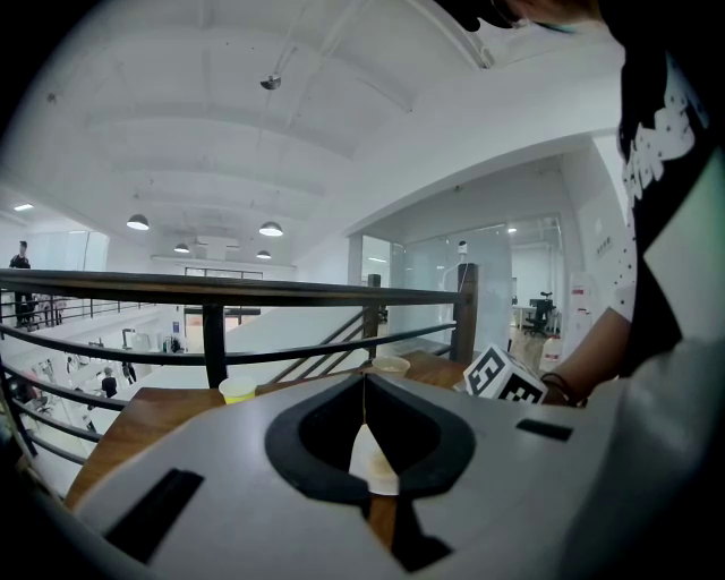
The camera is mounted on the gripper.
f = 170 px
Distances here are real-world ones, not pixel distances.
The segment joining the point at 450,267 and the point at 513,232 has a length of 4.8 feet.
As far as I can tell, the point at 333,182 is 11.9 feet from the camera.
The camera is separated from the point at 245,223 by 14.7 feet.
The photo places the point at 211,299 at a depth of 1.3 feet.
